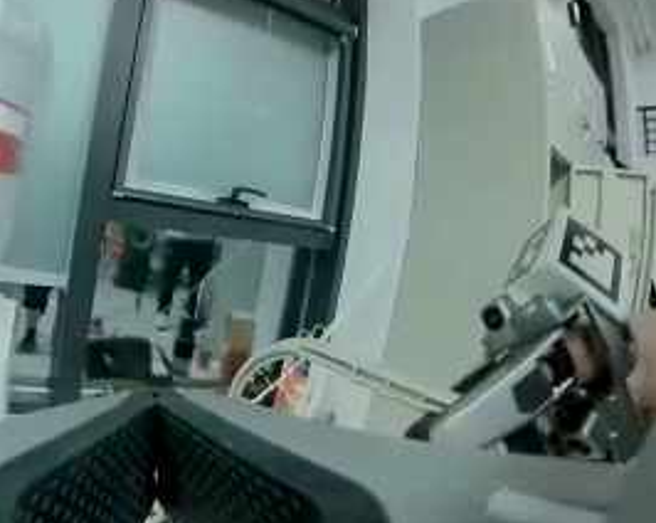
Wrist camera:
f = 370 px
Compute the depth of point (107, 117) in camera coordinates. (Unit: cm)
83.2 centimetres.
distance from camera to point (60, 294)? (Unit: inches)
34.5 inches.
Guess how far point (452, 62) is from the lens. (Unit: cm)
122.6 centimetres.
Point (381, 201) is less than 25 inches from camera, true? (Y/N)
N.
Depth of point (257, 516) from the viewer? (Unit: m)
0.070 metres.
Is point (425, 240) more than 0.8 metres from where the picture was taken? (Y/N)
Y.
